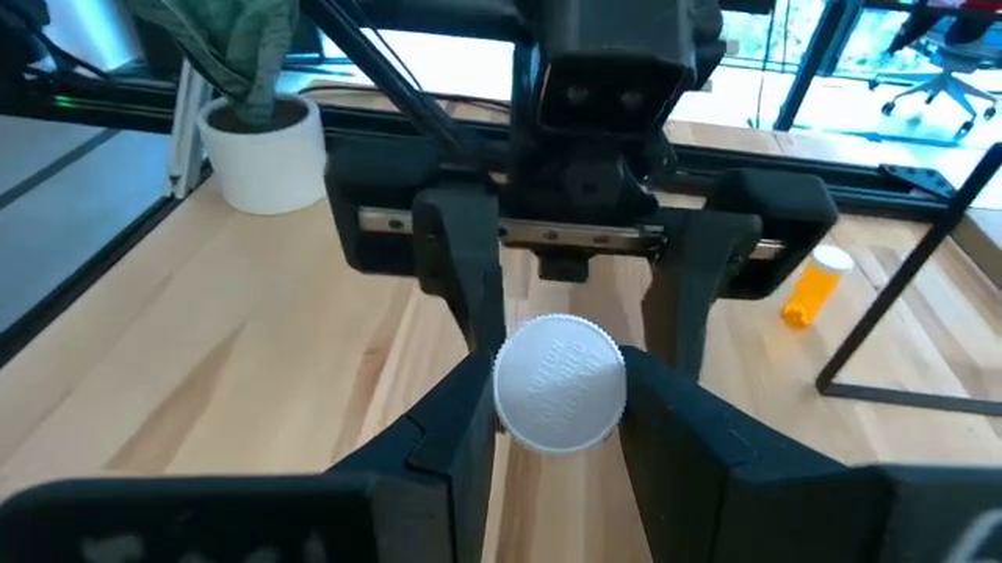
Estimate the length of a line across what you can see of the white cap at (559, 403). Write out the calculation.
Physical size: about 2.5 cm
Edges: (559, 315), (559, 452)
Size in the image = 452 - 315 = 137 px
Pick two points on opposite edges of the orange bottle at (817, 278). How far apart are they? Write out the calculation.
Physical size: about 6.5 cm
Edges: (786, 321), (840, 248)
Size in the image = sqrt((840 - 786)^2 + (321 - 248)^2) = 91 px
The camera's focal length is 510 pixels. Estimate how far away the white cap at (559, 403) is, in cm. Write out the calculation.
Depth = focal length * physical size / size in the image = 510 * 2.5 / 137 = 9.3 cm
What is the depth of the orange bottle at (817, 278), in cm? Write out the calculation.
Depth = focal length * physical size / size in the image = 510 * 6.5 / 91 = 36.4 cm
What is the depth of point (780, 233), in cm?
19.5
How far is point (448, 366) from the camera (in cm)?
33.3
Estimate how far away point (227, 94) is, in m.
0.390
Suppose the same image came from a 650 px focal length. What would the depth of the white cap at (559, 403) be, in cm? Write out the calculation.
Depth = focal length * physical size / size in the image = 650 * 2.5 / 137 = 11.9 cm
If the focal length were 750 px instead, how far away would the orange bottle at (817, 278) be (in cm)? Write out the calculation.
Depth = focal length * physical size / size in the image = 750 * 6.5 / 91 = 53.6 cm
